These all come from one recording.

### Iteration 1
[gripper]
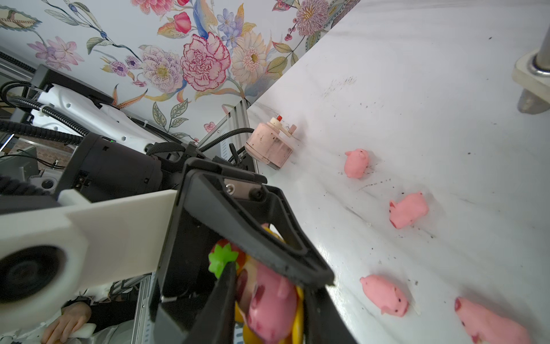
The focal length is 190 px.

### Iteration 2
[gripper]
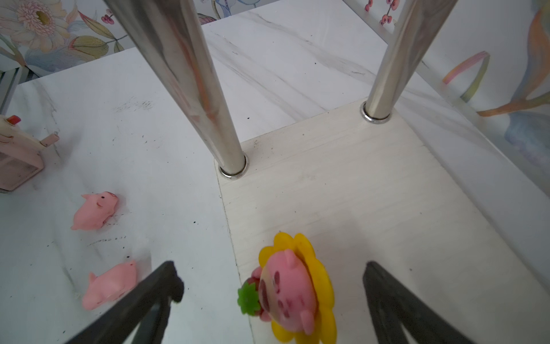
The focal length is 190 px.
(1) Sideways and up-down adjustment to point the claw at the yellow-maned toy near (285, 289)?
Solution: Move 1.0 cm right and 1.0 cm down.
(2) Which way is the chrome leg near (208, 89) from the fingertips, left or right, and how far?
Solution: It's 3.1 cm left.
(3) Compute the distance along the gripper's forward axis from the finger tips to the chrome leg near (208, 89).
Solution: Still 5.0 cm.
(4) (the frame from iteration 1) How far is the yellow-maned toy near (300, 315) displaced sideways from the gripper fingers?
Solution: I'd say 1.3 cm right.
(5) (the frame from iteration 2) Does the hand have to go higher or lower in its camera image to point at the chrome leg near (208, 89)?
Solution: Up, toward the chrome leg near (208, 89).
